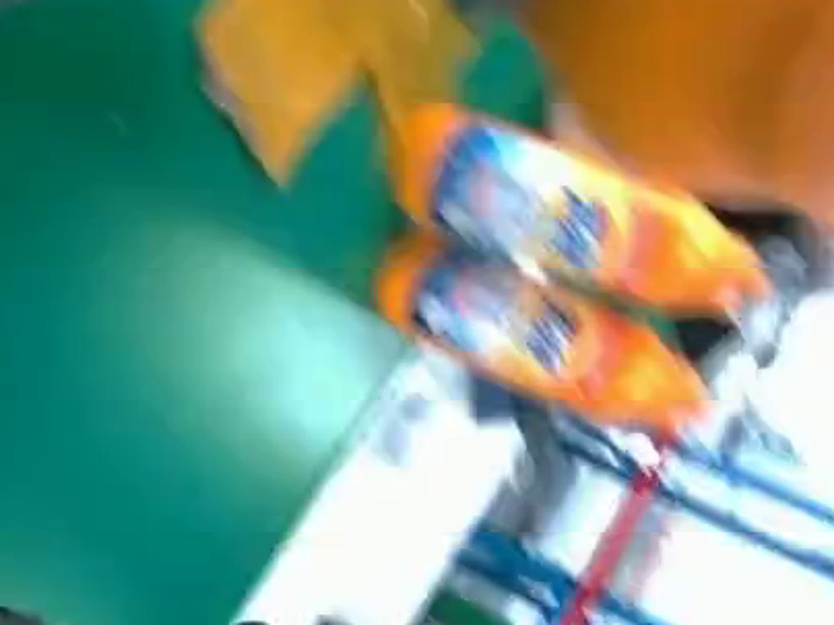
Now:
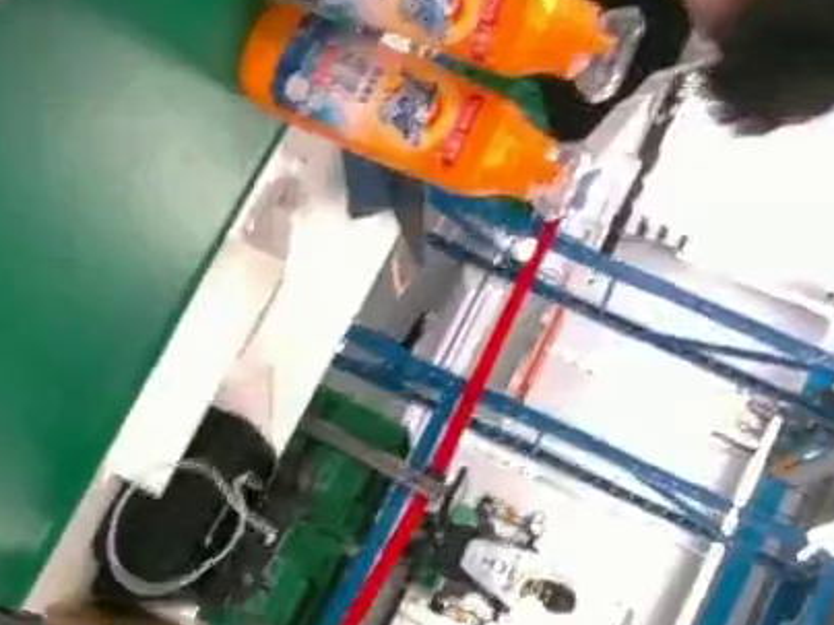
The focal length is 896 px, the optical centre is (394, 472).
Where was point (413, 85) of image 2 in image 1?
[553, 314]
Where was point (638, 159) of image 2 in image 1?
[761, 365]
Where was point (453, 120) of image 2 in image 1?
[593, 349]
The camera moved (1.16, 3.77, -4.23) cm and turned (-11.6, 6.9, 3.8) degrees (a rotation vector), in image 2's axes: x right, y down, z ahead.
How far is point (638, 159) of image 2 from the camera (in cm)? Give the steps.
Match in image 1: (761, 365)
Lens distortion: small
With the camera's turn undone = (761, 365) rotated by (11.6, -6.9, -3.8) degrees = (640, 161)
Shift in x = 640 - 638 = 2 px, too small to triangulate
Depth ≈ 550.9 cm
